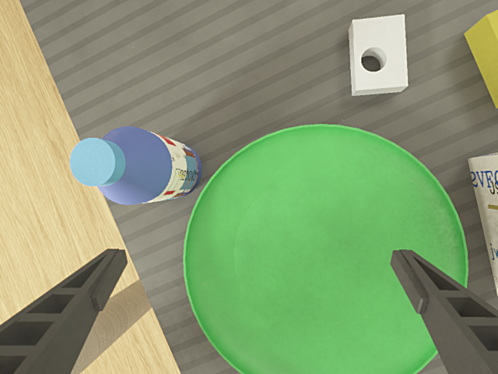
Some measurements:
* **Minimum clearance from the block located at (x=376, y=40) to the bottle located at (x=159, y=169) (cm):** 16.7 centimetres
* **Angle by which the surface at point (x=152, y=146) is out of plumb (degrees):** 29°
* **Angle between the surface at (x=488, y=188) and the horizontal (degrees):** 90°
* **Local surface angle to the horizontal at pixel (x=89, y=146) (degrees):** 0°
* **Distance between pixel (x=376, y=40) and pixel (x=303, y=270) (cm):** 23.0 centimetres
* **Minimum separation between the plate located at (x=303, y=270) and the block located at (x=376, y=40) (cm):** 3.7 centimetres
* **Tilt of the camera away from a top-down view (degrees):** 7°
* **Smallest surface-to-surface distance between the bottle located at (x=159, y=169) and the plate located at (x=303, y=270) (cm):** 1.3 centimetres
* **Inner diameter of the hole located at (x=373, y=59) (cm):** 2.3 centimetres
